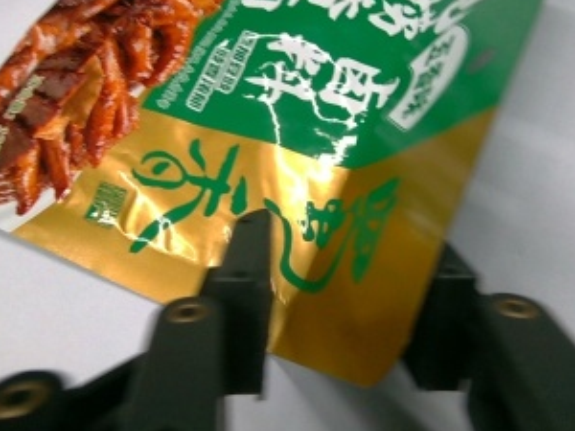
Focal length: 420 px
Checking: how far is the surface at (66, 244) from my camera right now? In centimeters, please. Roughly 14.3 cm from the viewpoint.
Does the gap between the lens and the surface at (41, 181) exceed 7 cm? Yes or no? Yes
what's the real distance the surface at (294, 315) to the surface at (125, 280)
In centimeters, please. Around 5.9 cm, point to point.
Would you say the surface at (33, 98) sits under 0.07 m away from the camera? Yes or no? No
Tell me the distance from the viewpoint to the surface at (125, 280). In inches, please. Roughly 5.2 in from the viewpoint.
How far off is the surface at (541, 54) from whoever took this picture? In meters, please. The surface at (541, 54) sits about 0.138 m away.
